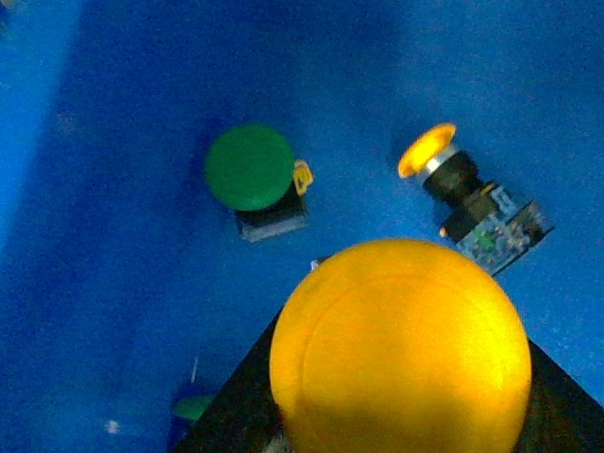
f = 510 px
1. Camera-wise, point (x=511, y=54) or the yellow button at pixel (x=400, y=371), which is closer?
yellow button at pixel (x=400, y=371)
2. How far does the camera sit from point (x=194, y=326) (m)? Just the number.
0.264
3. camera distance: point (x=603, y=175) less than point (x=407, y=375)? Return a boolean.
false
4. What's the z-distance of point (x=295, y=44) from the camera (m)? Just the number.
0.317
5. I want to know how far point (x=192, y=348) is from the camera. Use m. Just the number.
0.260
